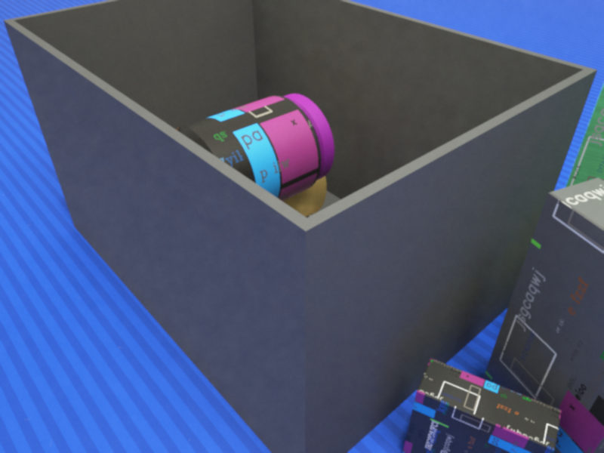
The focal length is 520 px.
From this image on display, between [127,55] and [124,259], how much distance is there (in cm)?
20.7

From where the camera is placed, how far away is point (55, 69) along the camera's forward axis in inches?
14.85

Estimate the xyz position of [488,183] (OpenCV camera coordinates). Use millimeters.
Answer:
(111, -26, 309)

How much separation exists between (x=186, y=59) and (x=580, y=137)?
54.8cm

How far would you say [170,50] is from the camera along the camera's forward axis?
540 millimetres

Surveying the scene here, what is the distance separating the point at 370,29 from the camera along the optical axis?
46.7 centimetres

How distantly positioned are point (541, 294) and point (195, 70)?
426mm

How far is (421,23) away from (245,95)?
0.879ft

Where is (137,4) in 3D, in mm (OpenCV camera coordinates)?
(-157, -213, 495)

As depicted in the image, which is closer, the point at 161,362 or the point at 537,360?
the point at 537,360

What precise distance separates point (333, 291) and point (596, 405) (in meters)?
0.17

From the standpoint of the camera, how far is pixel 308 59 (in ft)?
1.79

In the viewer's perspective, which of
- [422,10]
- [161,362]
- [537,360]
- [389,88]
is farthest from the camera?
[422,10]

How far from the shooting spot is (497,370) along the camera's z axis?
1.213 ft

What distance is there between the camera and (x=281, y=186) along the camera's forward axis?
39.1cm

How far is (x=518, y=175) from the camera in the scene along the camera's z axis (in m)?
0.34

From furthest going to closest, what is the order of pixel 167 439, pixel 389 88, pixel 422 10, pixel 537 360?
pixel 422 10 → pixel 389 88 → pixel 167 439 → pixel 537 360

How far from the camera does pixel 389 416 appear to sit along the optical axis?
386mm

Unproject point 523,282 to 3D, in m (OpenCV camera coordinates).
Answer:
(0.138, 0.035, 0.321)

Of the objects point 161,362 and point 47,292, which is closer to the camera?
point 161,362

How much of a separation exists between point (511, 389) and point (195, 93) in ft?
1.43

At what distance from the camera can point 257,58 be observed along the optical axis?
615 millimetres

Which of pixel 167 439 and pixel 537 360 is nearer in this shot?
pixel 537 360
